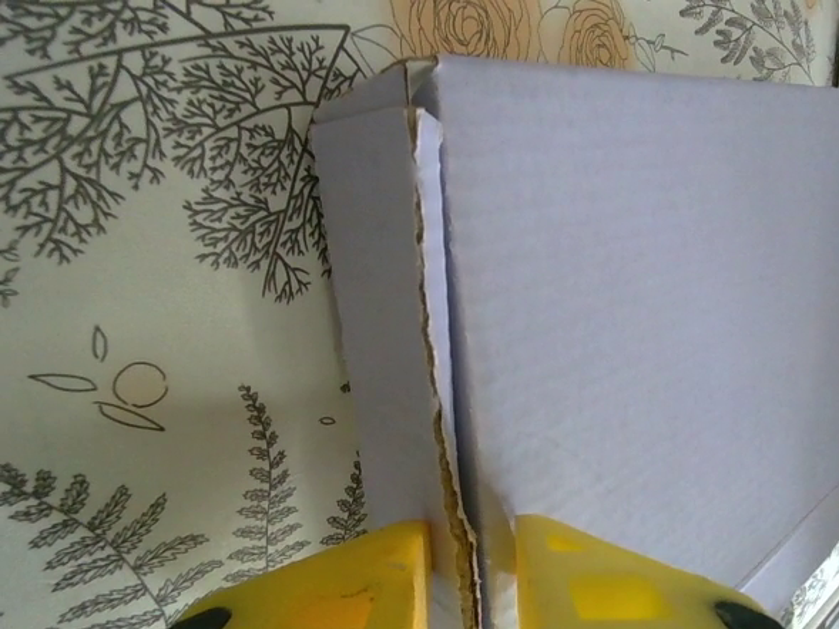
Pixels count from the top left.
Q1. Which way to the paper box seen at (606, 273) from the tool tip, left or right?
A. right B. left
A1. A. right

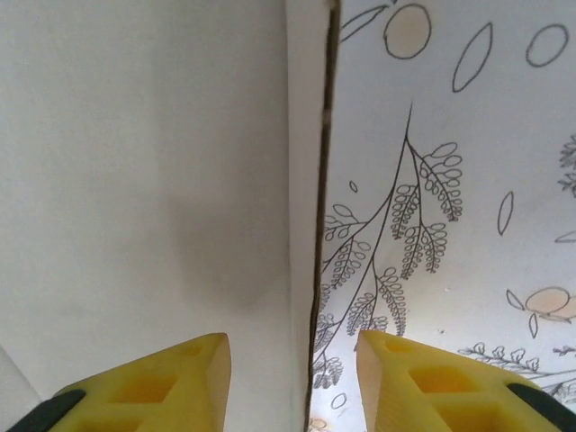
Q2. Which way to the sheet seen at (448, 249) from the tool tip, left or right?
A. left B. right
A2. B. right

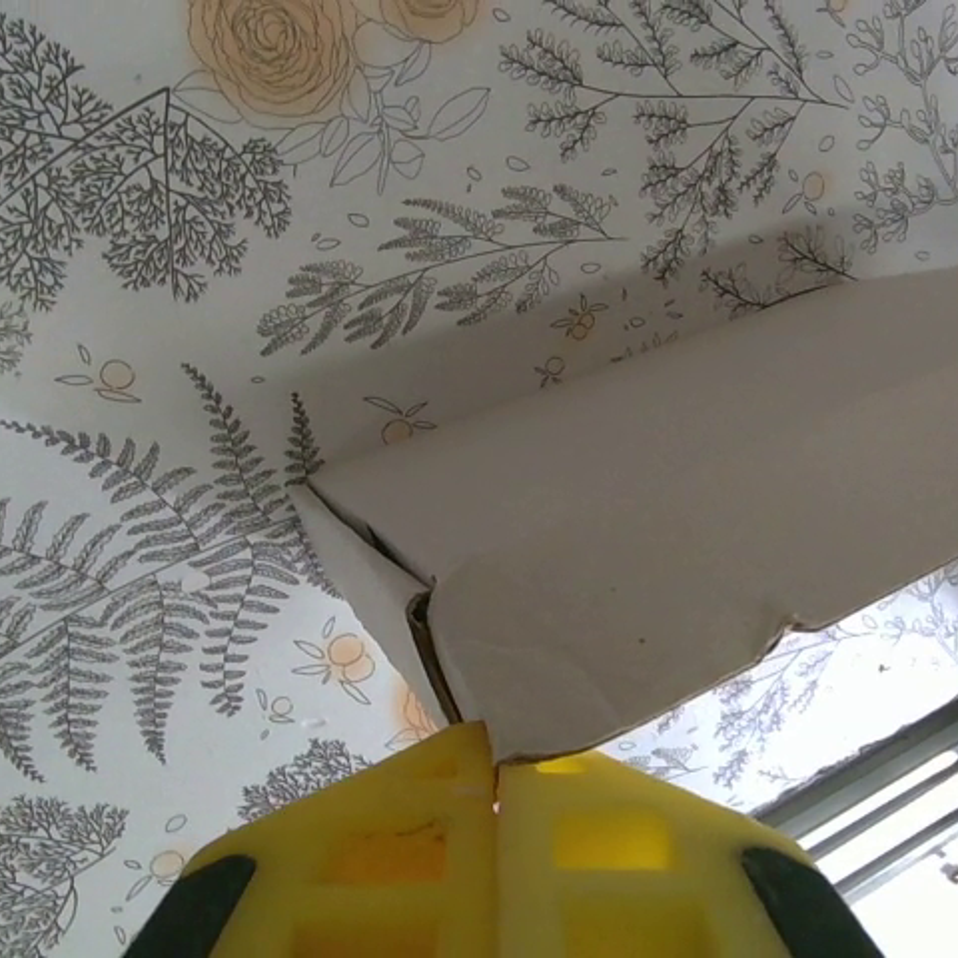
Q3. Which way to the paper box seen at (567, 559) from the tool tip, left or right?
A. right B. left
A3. A. right

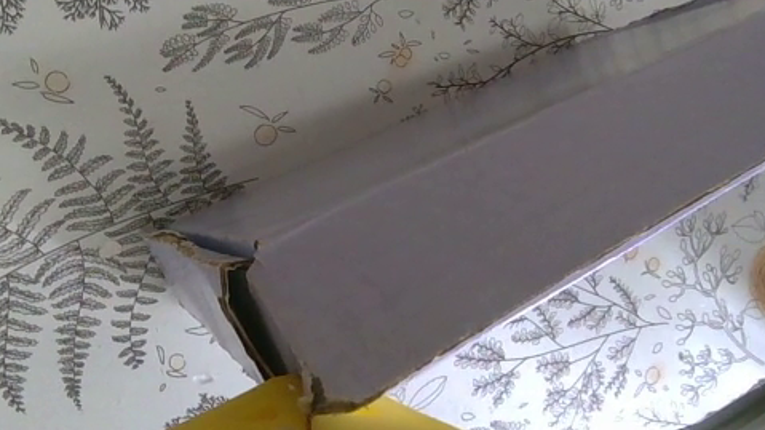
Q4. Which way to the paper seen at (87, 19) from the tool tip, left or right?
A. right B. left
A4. B. left

